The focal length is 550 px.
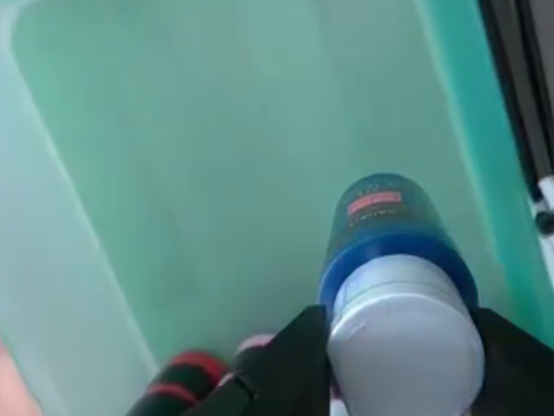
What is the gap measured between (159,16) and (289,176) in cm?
8.3

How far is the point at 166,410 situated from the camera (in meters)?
0.215

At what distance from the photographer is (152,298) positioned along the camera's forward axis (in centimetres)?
26.2

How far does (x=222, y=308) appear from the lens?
257mm

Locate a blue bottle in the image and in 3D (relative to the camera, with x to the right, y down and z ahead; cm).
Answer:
(385, 261), at (2.1, 1.0, 10.2)

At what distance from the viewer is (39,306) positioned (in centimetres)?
27.4

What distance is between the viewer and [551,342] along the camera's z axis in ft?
0.618

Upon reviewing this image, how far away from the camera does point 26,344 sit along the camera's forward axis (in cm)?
27.9

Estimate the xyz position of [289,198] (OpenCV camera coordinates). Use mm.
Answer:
(6, -4, 241)

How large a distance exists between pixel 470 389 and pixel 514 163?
131mm

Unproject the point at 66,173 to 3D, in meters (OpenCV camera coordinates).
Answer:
(-0.092, -0.015, 0.257)

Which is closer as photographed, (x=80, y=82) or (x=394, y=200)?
(x=394, y=200)

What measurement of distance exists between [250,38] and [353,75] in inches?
1.75

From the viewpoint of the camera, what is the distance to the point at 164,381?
23.9cm

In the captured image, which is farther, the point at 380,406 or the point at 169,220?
the point at 169,220

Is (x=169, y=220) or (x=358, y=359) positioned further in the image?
(x=169, y=220)

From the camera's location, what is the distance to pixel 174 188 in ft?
0.818

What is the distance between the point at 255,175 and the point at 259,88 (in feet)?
0.118
